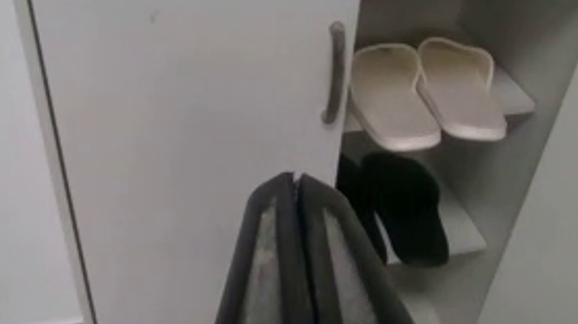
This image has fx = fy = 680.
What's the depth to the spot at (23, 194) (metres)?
0.905m
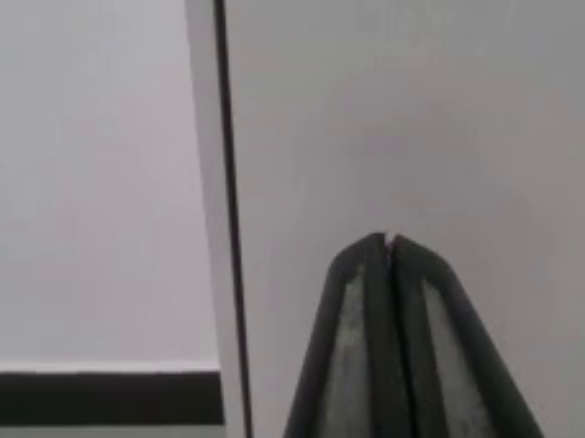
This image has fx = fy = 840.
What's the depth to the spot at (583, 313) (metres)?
0.366m
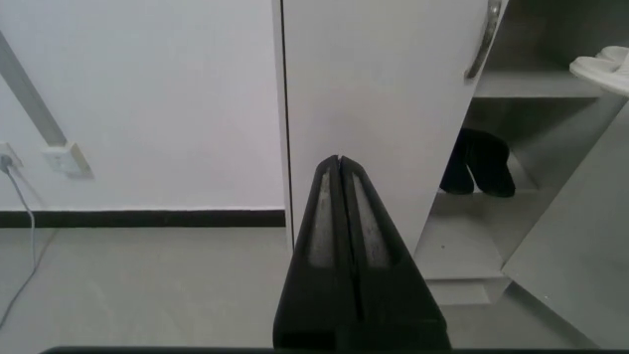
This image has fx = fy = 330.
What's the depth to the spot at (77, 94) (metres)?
0.717m
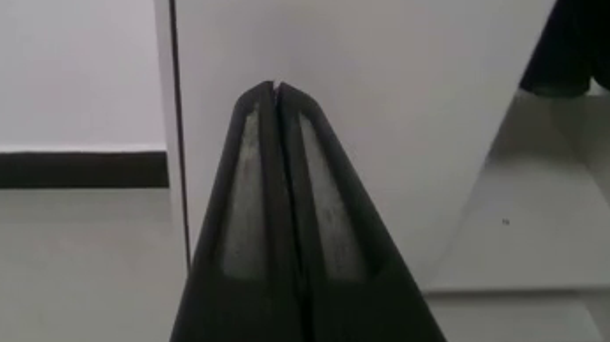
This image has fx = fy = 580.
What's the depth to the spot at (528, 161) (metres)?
0.775m
